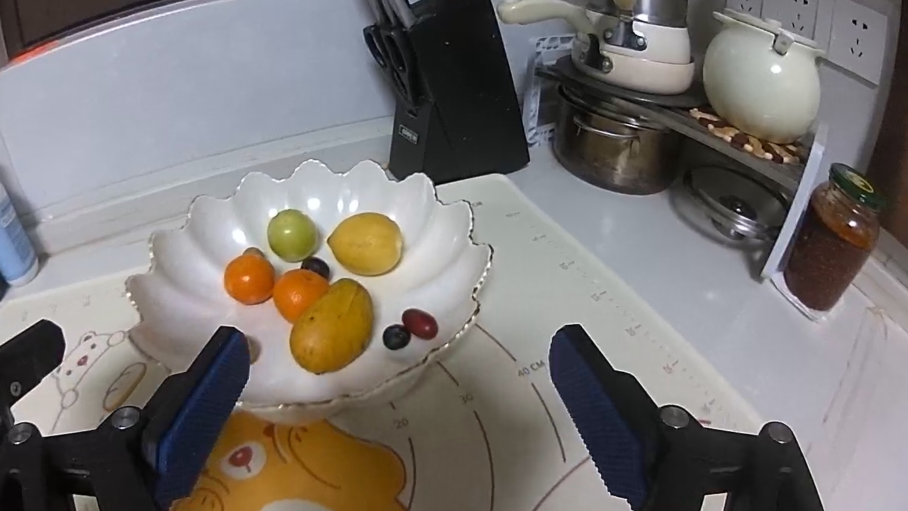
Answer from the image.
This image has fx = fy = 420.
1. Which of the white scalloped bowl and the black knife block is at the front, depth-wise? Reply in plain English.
The white scalloped bowl, by the look of it.
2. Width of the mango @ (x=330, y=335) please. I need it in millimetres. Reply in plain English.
I'd estimate 49 mm.
